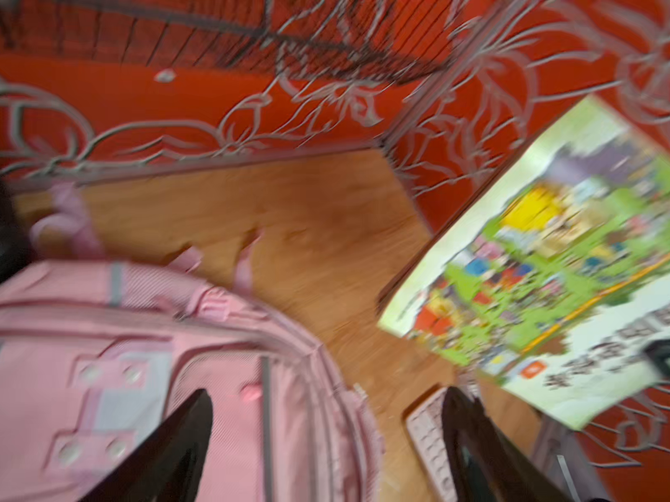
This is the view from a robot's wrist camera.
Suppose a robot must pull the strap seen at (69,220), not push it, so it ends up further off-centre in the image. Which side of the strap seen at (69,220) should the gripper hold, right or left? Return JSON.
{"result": "left"}

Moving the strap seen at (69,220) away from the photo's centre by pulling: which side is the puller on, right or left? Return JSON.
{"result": "left"}

